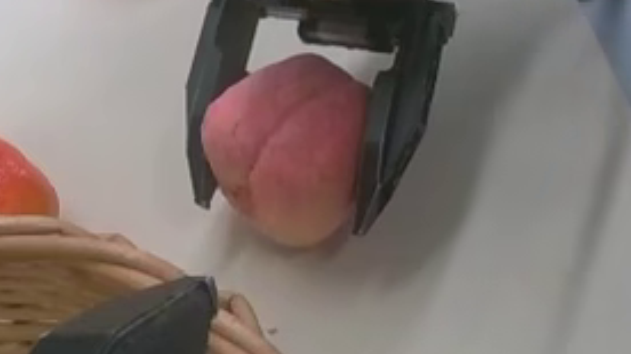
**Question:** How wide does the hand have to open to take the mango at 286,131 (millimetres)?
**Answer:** 50 millimetres

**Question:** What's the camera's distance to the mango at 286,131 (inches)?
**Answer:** 11.4 inches

